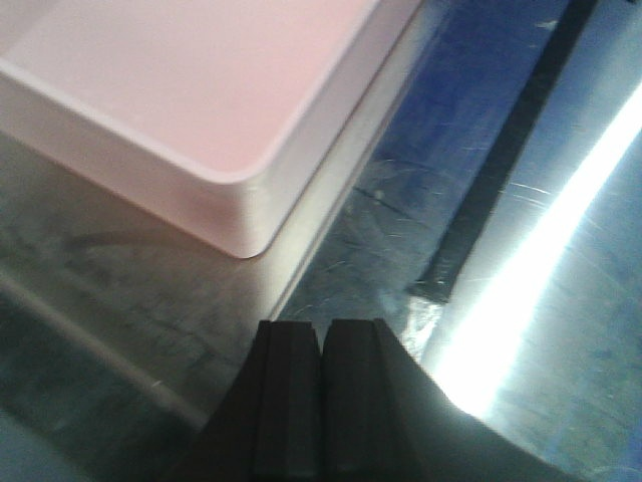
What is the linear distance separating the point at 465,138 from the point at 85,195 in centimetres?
19.9

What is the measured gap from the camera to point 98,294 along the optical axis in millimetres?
224

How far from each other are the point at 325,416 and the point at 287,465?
1.3 cm

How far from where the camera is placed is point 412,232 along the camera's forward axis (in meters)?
0.246

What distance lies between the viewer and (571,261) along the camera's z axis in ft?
0.801

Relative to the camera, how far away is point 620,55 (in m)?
0.306

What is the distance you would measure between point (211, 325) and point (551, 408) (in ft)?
0.497

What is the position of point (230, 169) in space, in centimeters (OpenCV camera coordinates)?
(-4.7, -3.0, 26.6)

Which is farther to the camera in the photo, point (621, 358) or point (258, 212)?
point (621, 358)

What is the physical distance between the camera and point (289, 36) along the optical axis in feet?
1.006

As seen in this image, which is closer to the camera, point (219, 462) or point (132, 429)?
point (219, 462)

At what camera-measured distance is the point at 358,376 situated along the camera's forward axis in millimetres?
90

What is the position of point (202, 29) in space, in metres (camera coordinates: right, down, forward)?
(-0.071, -0.119, 0.304)

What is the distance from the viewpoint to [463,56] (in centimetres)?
29.9

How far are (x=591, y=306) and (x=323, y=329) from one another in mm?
127

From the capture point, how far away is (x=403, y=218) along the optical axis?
250mm

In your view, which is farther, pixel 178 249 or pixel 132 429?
pixel 178 249
